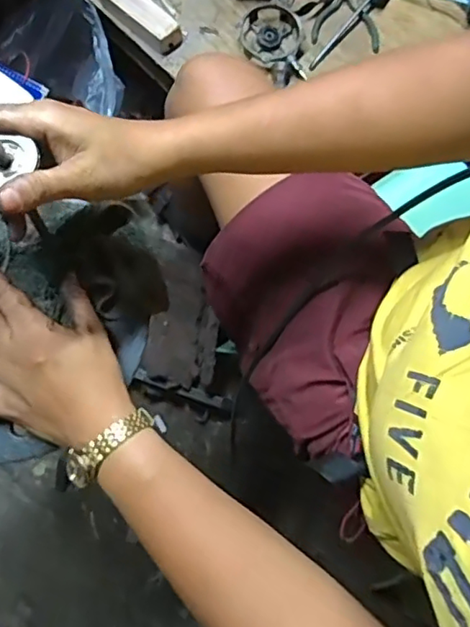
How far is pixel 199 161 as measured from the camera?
350mm

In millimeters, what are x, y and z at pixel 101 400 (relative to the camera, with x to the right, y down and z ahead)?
(-94, 55, 397)

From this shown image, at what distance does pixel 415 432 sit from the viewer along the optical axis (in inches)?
10.84

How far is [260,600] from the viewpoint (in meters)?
0.371

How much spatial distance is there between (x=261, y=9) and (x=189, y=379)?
0.584 metres

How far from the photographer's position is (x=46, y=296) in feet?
1.425

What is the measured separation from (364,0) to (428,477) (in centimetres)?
74.9

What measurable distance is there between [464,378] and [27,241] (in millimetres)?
323

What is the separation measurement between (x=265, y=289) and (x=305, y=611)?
0.244 meters

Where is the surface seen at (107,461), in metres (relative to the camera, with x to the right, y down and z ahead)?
(-0.087, 0.092, 0.390)

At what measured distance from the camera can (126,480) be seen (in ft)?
1.269

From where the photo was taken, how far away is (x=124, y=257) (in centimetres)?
45.1

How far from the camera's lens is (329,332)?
1.625ft

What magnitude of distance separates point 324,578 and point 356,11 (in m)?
0.725

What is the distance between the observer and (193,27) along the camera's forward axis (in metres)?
0.766

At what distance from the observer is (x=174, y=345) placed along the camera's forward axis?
3.181ft

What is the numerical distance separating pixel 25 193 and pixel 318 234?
0.894 feet

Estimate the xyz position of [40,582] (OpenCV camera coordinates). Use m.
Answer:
(-0.317, 0.412, 0.969)
